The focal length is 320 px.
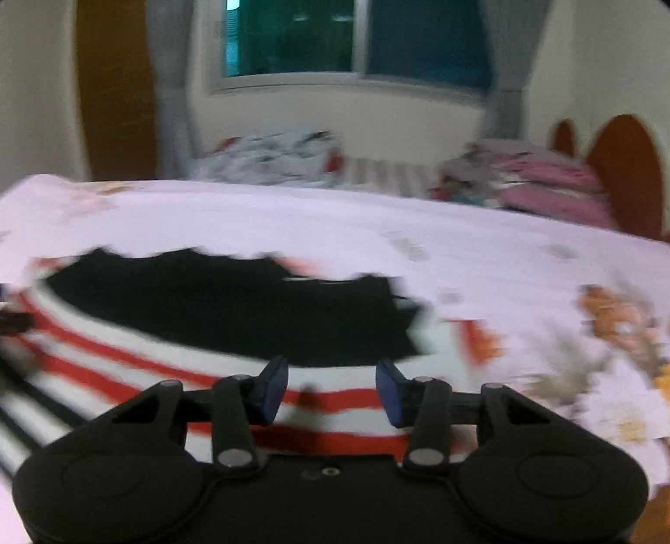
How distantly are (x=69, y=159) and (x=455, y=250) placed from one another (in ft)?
9.315

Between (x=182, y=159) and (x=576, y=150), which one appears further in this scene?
(x=182, y=159)

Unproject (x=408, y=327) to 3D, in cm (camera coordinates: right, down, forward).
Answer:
(5.4, 4.0, 23.0)

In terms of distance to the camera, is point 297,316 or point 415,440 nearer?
point 415,440

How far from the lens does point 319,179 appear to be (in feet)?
4.159

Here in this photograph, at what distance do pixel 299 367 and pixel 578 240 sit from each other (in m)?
0.442

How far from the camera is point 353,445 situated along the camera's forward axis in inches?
6.17

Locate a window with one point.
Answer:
(352, 37)

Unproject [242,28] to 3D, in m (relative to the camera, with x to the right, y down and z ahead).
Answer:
(-0.537, -1.444, 1.458)

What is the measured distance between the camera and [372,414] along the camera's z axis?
0.568ft

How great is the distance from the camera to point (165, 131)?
1628 mm

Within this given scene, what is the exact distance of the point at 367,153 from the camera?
5.740ft

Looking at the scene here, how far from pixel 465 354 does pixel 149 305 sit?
0.257 m

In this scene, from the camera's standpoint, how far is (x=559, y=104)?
4.499 ft

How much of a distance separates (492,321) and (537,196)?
738 millimetres

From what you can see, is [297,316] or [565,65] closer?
[297,316]

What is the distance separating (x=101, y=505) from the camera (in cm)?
3.2

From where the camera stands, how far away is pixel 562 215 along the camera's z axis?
0.760 meters
